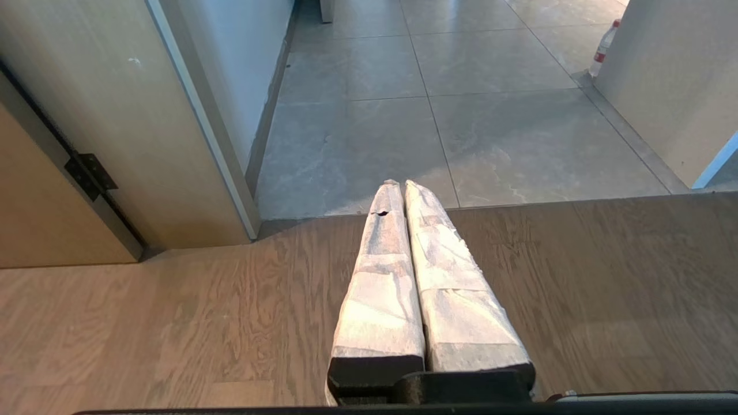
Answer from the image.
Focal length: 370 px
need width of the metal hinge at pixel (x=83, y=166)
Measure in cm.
6.0 centimetres
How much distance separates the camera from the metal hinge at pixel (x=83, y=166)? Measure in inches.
30.2 inches
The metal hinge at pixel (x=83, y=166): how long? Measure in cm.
8.8 centimetres
